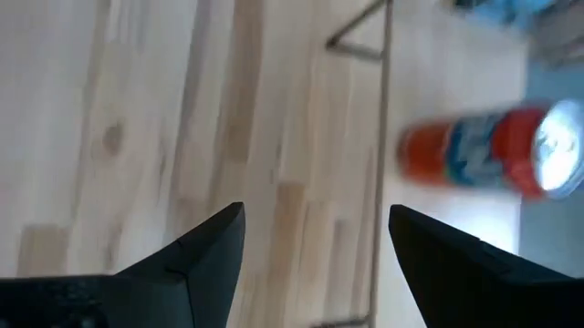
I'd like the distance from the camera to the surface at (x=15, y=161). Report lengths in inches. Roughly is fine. 12 inches.
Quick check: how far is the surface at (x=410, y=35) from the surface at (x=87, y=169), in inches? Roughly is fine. 14 inches.
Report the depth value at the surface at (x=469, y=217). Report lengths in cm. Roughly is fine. 32 centimeters.
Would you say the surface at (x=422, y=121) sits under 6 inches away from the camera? No.
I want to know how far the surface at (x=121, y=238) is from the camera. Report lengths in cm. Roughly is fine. 33 centimeters.
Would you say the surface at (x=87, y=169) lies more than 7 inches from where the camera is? Yes.
